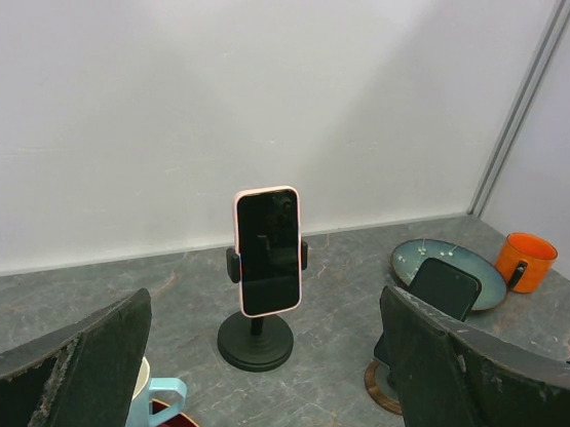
* **the stand located at (256,344) left or right of hand:** Left.
* **fingertip plane to the stand located at (256,344):** 0.179 m.
* **gripper advance to level with the black phone located at (267,212):** 0.228 m.
